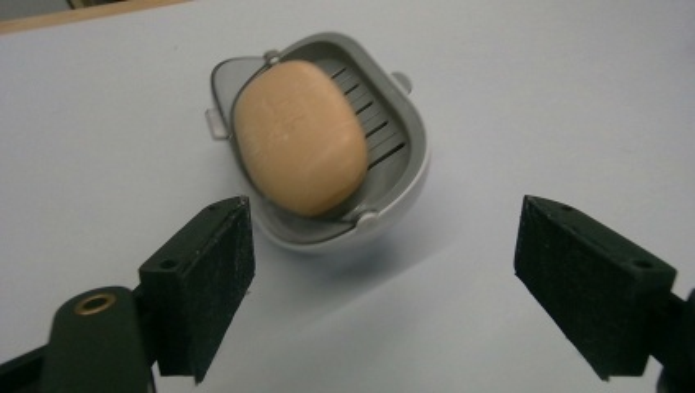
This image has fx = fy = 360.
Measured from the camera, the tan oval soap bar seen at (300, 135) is 15.5 cm away.
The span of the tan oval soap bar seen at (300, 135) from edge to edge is 5.6 cm.
